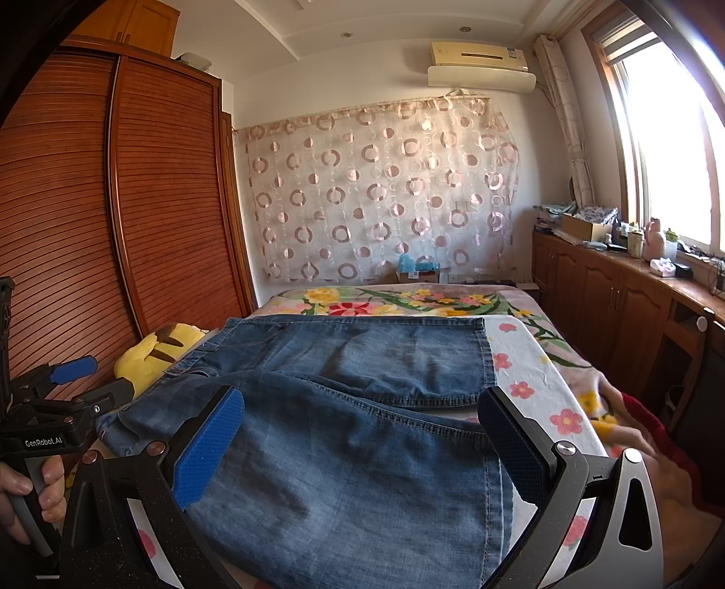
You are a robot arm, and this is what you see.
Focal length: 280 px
Input: What's the distance to the floral bedsheet seen at <535, 389> from the camera position? Tell me briefly.
Output: Roughly 0.24 m.
Input: I'm trying to figure out if the point at <554, 182> or the point at <247, 258> is closer to the camera. Which? Answer in a sentence.
Output: The point at <554, 182> is closest.
Input: Is it the case that the point at <241, 134> lies farther from the camera than the pants seen at <354, 407>?
Output: Yes.
Input: Tell me how far into the scene the point at <351, 302> sits, measured from the camera. Tell me briefly.
Output: Maybe 1.23 m.
Input: Which of the two, the point at <453, 226> or the point at <480, 295>, is further from the camera? Tell me briefly.
Output: The point at <453, 226>, I'd say.
Input: Estimate depth: the point at <152, 448>. Tell me briefly.
Output: Close to 0.06 m.
